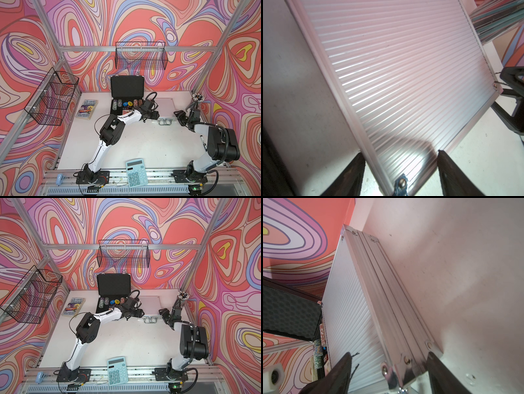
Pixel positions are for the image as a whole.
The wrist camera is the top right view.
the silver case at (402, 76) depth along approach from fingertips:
27mm
